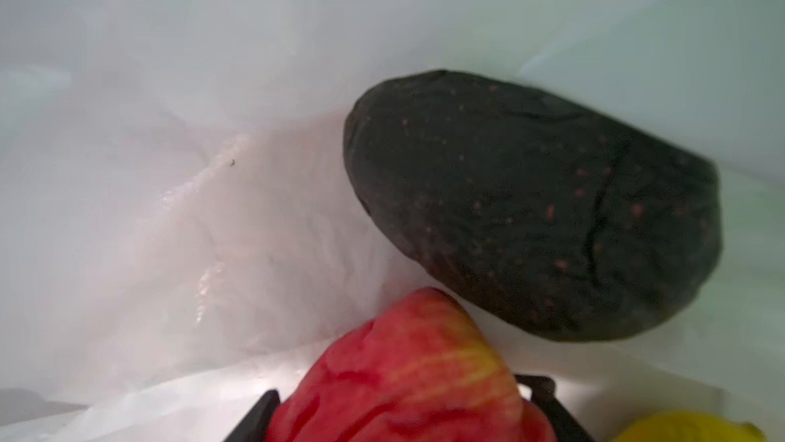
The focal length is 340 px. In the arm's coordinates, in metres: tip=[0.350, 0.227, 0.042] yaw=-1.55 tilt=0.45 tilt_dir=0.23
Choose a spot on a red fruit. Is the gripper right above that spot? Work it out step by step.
Red fruit: pixel (374, 405)
Spot straight below the gripper: (403, 359)
Error right in the picture ≈ -0.003 m
Error up in the picture ≈ 0.014 m (measured in the arm's xy plane; from this camera angle, the point appears below the landing spot)
Picture right, in the arm's axes = (cos(yaw), sin(yaw)) = (cos(-1.55), sin(-1.55)) = (0.021, -1.000)
Picture up, in the arm's axes = (-sin(yaw), cos(yaw)) = (1.000, 0.021)
Move = error right * picture right + error up * picture up = -0.003 * (0.021, -1.000) + 0.014 * (1.000, 0.021) = (0.014, 0.003) m
Target = tip + move = (0.350, 0.227) + (0.014, 0.003) = (0.364, 0.230) m
Length of the move = sqrt(0.014^2 + 0.003^2) = 0.014 m
Lined up (within 0.02 m)? 0.014 < 0.02, so yes
